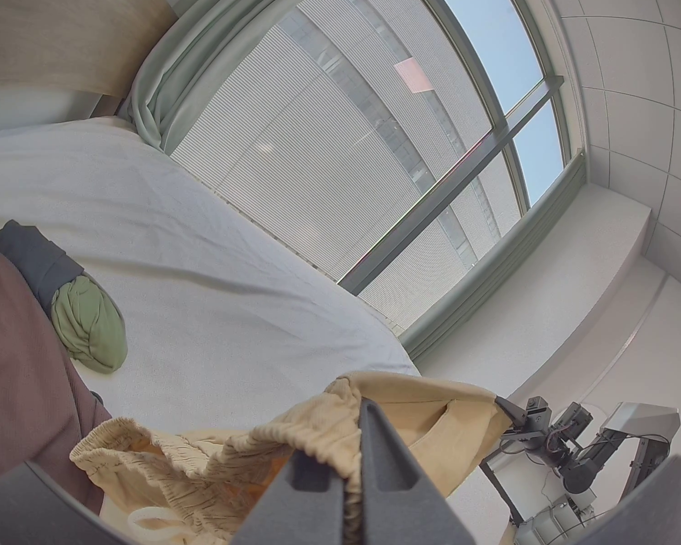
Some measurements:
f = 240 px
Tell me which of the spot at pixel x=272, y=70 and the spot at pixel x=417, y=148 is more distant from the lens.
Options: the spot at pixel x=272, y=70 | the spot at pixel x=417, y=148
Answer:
the spot at pixel x=417, y=148
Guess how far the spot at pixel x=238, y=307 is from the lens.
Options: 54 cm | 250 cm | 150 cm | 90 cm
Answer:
54 cm
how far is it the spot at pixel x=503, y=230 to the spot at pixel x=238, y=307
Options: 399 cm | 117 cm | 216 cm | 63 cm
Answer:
216 cm
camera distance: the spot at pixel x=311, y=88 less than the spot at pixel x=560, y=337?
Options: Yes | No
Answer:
Yes
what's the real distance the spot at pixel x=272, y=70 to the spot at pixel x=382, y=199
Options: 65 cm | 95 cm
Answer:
95 cm
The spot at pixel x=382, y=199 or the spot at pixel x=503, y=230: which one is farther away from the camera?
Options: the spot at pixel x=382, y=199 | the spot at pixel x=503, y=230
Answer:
the spot at pixel x=503, y=230
